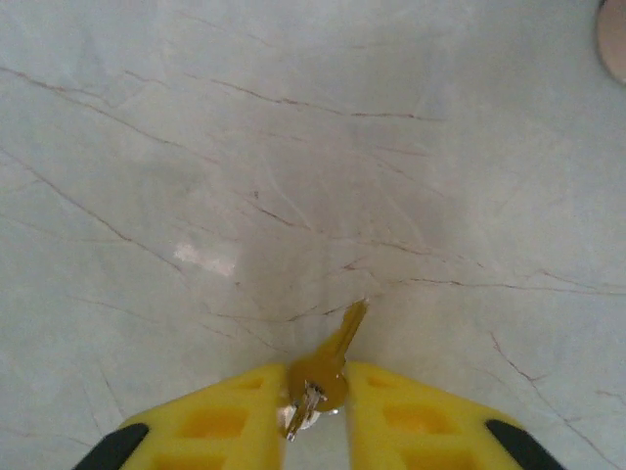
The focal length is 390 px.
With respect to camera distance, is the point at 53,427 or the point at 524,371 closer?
the point at 524,371

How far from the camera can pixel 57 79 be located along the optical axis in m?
0.077

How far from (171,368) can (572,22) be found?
11.1 centimetres

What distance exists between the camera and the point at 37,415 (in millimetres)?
110

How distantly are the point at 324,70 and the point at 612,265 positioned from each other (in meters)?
0.068

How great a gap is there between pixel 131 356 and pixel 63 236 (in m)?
0.035

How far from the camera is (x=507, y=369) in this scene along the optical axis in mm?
87

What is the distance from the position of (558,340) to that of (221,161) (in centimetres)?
8.1

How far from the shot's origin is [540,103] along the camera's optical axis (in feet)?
0.222

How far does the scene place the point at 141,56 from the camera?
2.88 inches

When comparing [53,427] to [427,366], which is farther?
[53,427]

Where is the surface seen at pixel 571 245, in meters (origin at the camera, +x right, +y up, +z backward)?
(0.052, -0.002, -0.075)

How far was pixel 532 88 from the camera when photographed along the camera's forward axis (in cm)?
6.7

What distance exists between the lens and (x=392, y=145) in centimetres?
7.3

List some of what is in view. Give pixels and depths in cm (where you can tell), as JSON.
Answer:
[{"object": "pale veined table", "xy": [293, 147], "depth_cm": 7.6}, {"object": "small silvery ring", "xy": [296, 411]}, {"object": "key", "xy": [331, 357], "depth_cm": 8.9}]

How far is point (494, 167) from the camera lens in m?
0.072

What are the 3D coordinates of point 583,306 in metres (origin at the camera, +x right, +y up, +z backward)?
(0.057, -0.015, -0.079)
